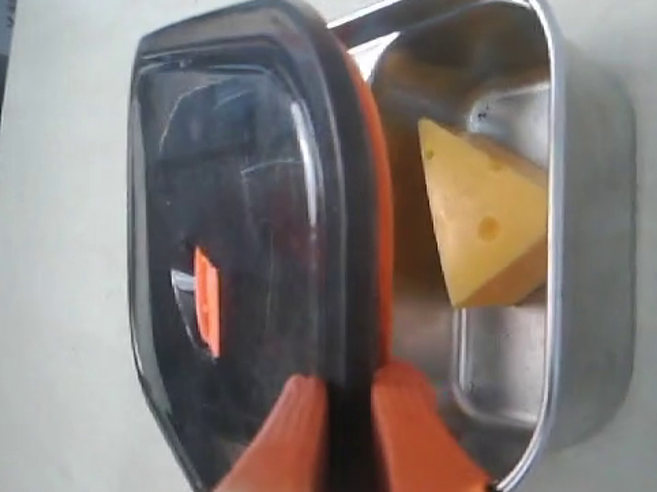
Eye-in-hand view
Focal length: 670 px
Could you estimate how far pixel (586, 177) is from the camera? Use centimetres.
18
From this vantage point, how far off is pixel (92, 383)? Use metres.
0.53
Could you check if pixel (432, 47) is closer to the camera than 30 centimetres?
Yes
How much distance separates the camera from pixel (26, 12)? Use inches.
32
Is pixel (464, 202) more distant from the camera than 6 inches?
Yes
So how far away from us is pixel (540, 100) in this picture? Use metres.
0.22
